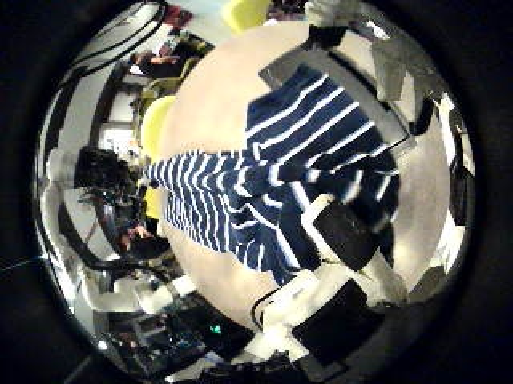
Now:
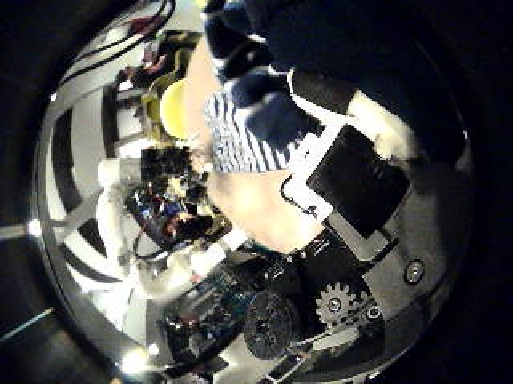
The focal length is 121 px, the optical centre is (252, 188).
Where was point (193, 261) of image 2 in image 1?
[139, 298]
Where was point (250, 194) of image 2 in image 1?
[202, 264]
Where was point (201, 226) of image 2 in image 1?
[154, 250]
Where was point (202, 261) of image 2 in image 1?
[148, 301]
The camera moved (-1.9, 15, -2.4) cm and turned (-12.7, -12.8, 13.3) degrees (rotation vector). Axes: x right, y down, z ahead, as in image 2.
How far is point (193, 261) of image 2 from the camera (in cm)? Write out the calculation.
Match in image 1: (139, 298)
Lens distortion: too large to triangulate
Depth by eye ≈ 47.8 cm
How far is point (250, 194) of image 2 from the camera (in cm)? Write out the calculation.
Match in image 1: (202, 264)
Lens distortion: too large to triangulate
Depth by eye ≈ 39.4 cm
